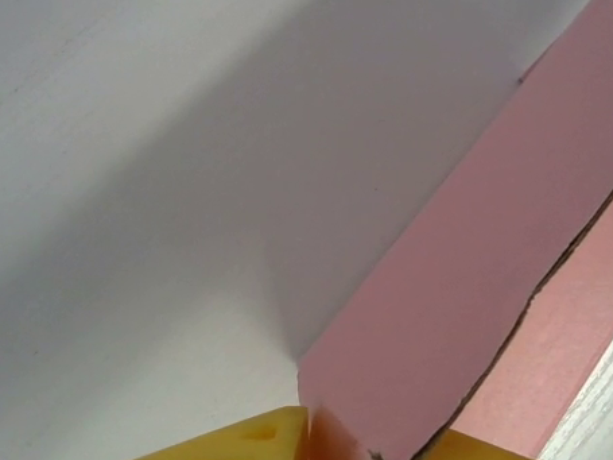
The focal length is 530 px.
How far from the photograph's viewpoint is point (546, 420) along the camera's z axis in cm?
19.9

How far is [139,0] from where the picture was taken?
0.214 m

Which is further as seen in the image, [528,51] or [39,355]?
[528,51]

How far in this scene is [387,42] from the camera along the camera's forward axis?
21.6 centimetres

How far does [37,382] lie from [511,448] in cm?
17.8

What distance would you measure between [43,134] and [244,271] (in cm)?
9.3

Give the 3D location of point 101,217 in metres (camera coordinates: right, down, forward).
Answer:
(-0.077, -0.005, 0.202)

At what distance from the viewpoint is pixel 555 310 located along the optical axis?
203 mm

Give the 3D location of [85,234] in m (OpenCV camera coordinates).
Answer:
(-0.083, 0.002, 0.201)

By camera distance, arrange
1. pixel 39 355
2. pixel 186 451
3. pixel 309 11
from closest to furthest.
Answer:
pixel 186 451 < pixel 39 355 < pixel 309 11

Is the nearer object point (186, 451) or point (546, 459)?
point (186, 451)

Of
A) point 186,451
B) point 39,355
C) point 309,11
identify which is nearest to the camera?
point 186,451

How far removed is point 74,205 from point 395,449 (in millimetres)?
169

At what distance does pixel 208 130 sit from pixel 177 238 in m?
0.044

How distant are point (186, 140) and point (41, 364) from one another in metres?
0.098

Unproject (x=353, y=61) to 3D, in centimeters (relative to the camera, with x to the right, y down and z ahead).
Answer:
(1.9, -6.8, 21.5)

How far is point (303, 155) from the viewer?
20.9 centimetres

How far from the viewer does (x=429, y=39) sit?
0.713 ft

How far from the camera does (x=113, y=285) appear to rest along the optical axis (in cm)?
19.9

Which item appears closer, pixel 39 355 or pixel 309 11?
pixel 39 355

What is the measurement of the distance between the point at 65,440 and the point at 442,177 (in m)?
0.172

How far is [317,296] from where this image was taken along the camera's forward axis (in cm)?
20.2

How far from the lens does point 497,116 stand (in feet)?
0.697
